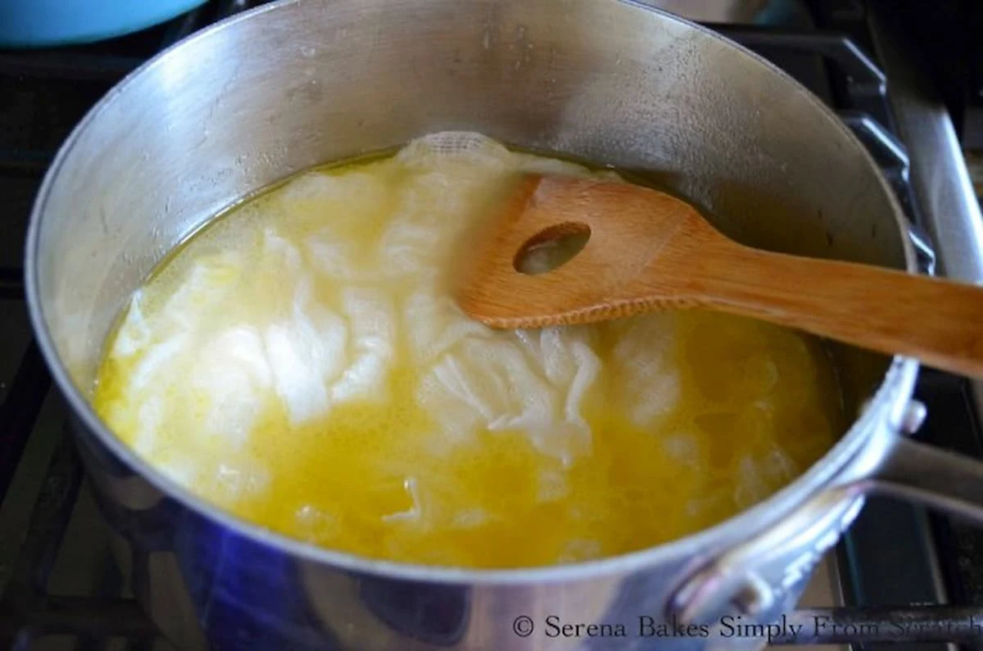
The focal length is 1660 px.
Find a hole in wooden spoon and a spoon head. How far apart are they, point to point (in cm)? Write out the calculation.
Hole in wooden spoon: at (551, 248), depth ~ 43.9 cm
Spoon head: at (580, 254), depth ~ 40.7 cm
Difference across the image ~ 0.7 cm
Depth difference = 43.9 - 40.7 = 3.2 cm
Total distance = sqrt(difference across the image**2 + depth difference**2) = sqrt(0.7**2 + 3.2**2) = 3.3 cm
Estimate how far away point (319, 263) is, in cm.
43.3
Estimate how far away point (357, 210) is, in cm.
44.9
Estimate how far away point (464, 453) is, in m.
0.39
